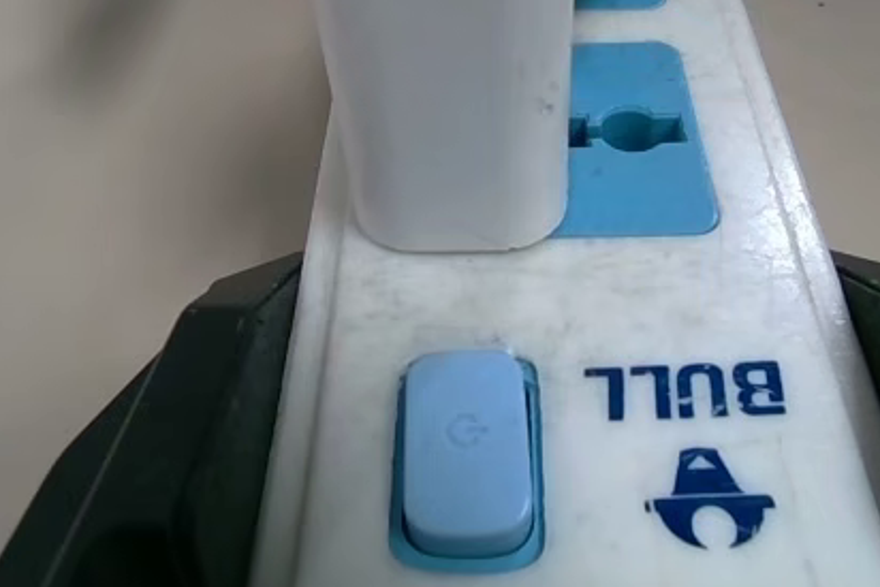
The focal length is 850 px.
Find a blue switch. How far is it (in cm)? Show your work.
Pixel: (466, 419)
Opposite edges: (458, 353), (471, 558)
Size in pixels = √((471 − 458)² + (558 − 353)²) = 205 px
True size ≈ 1.8 cm
Depth = focal length × true size ÷ size in pixels = 850 × 1.8 ÷ 205 = 7.5 cm
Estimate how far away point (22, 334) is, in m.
0.12
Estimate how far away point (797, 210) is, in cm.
9.1
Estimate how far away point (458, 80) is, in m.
0.07
